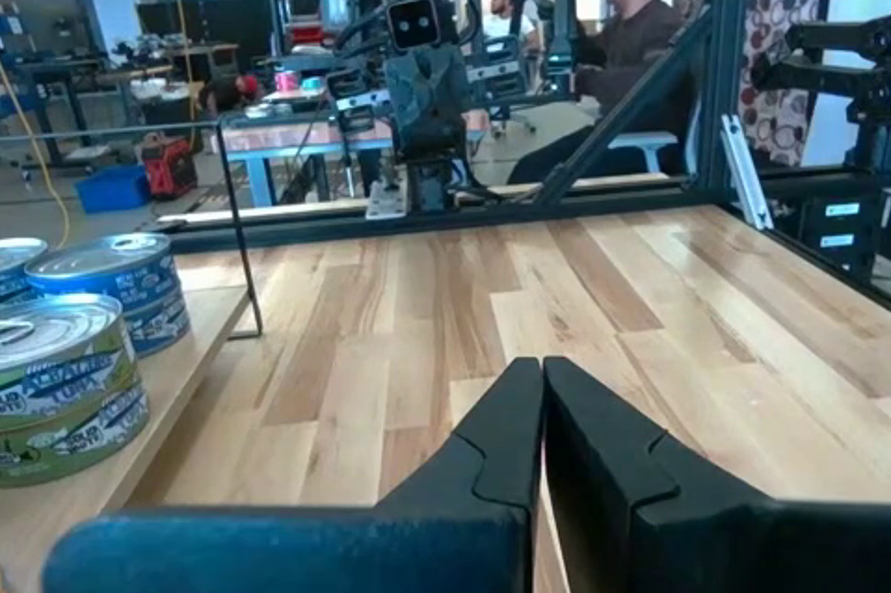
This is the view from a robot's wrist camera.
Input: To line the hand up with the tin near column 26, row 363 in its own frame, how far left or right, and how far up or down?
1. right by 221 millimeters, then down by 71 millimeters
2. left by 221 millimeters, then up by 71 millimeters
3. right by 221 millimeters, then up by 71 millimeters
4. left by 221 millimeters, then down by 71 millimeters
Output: 4.
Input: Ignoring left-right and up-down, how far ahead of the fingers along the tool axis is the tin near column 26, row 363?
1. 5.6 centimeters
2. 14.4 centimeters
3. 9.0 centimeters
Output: 2.
